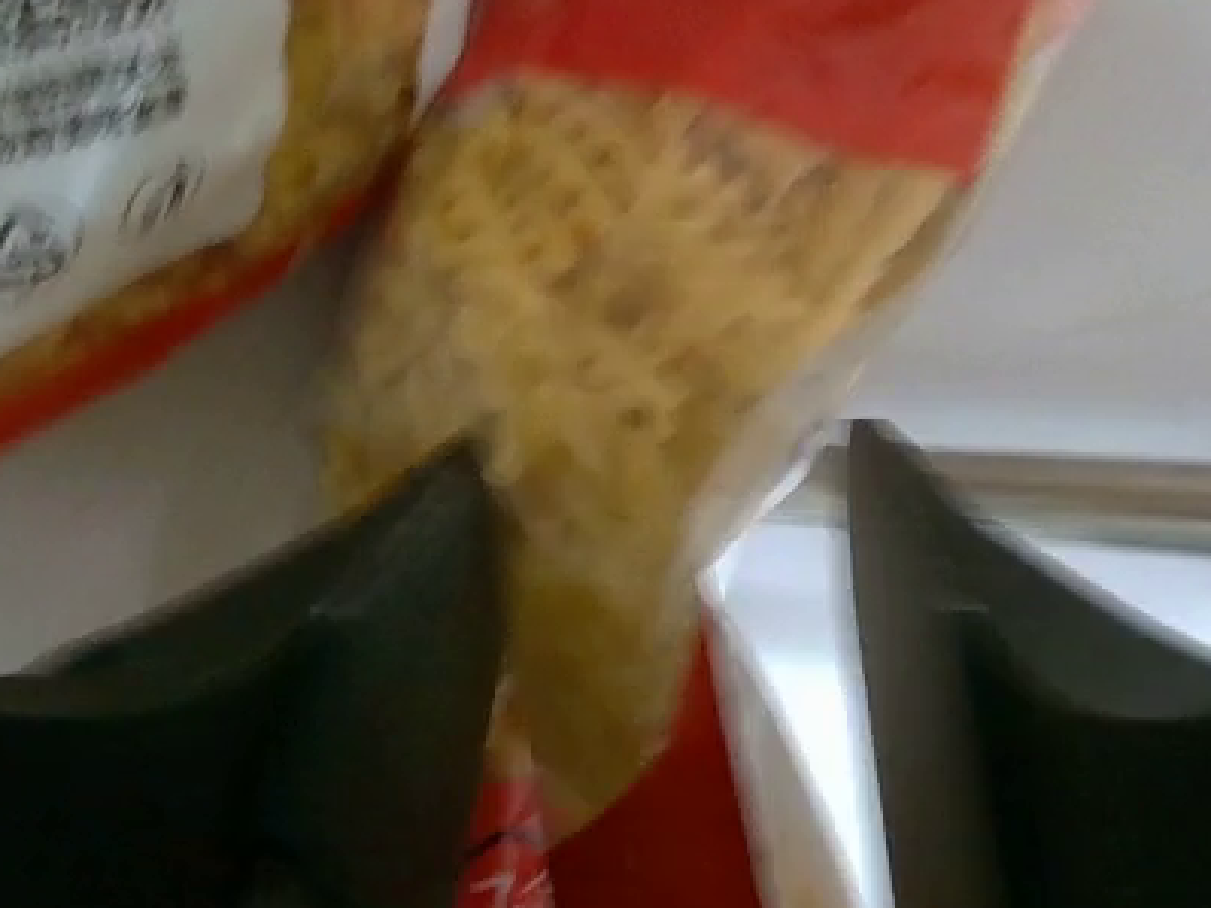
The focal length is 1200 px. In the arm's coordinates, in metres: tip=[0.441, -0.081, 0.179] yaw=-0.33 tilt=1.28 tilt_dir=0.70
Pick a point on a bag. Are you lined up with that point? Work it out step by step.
Bag: at (723, 116)
Where the gripper would land if it went straight down: (141, 427)
Offset right in the image: about -0.009 m, ignoring height (the point only appears right of the landing spot because of the viewpoint)
Offset up in the image: about 0.038 m
Image right, in the arm's axes = (cos(yaw), sin(yaw)) = (cos(-0.33), sin(-0.33)) = (0.946, -0.324)
Image up, in the arm's axes = (-sin(yaw), cos(yaw)) = (0.324, 0.946)
Move = offset right * image right + offset up * image up = -0.009 * (0.946, -0.324) + 0.038 * (0.324, 0.946) = (0.004, 0.039) m
New position = tip + move = (0.441, -0.081) + (0.004, 0.039) = (0.445, -0.042) m
Length of the move = sqrt(0.004^2 + 0.039^2) = 0.039 m
Lined up (within 0.02 m)? 0.039 >= 0.02, so no
